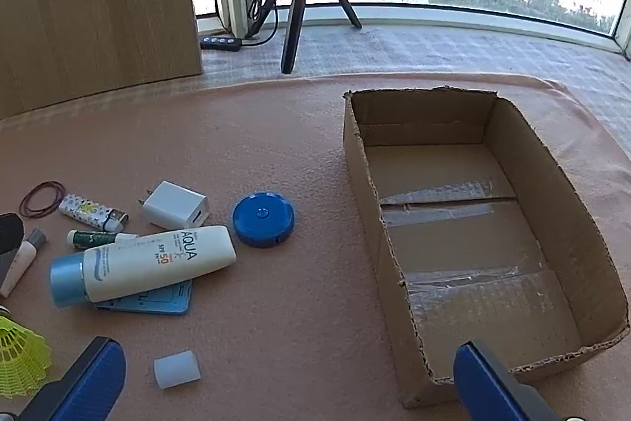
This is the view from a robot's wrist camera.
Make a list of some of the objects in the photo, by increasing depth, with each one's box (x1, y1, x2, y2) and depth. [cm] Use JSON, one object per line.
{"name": "white cylindrical cap", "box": [153, 350, 201, 389], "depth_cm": 23.8}
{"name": "blue round lid", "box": [49, 252, 88, 308], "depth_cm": 25.1}
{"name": "sunscreen tube", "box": [50, 226, 236, 308], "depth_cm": 26.2}
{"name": "blue card", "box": [95, 280, 192, 314], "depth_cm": 27.8}
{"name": "green glue stick", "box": [67, 230, 136, 250], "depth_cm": 30.5}
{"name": "cardboard box", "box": [343, 87, 629, 408], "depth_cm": 30.7}
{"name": "blue round lid", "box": [232, 192, 295, 248], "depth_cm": 31.1}
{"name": "white power adapter", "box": [141, 181, 210, 230], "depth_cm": 31.1}

